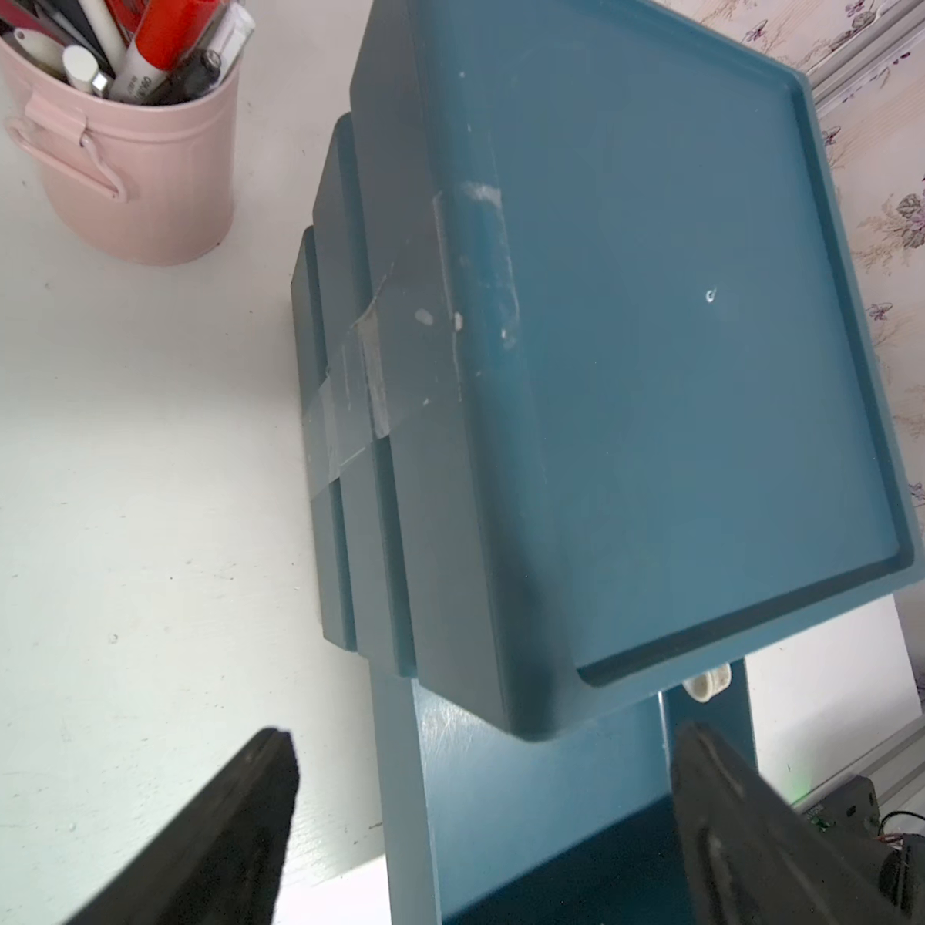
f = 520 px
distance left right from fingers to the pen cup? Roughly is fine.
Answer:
left: 15 cm
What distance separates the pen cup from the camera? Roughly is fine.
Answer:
23 cm
